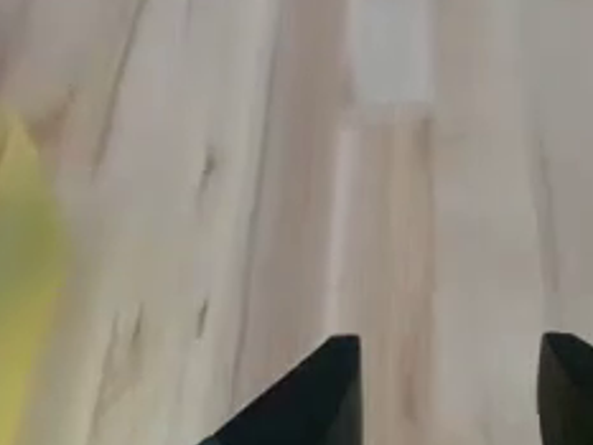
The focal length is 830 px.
Compare the spot at (339, 326) with the spot at (528, 41): which one is closer to the camera?
Answer:
For the spot at (339, 326) versus the spot at (528, 41), closer to the camera is the spot at (339, 326).
Find the depth of the spot at (301, 311).
Answer:
The camera sees the spot at (301, 311) at a depth of 0.335 m.
Find the distance between the spot at (212, 164) and the camera.
Answer:
The spot at (212, 164) sits 0.389 m from the camera.
Tell me how far into the scene the spot at (360, 64) sits, measured from the camera.
Answer:
Relative to the camera, the spot at (360, 64) sits at a depth of 0.408 m.
Please report the distance between the lens and the spot at (530, 342).
Answer:
Seen from the camera, the spot at (530, 342) lies at a depth of 0.307 m.
What's the distance to the spot at (44, 293) from the camera position?
Answer:
The estimated depth of the spot at (44, 293) from the camera is 0.352 m.
How far from the spot at (530, 342) is the spot at (528, 41)?
Answer:
The distance of the spot at (528, 41) from the spot at (530, 342) is about 0.164 m.
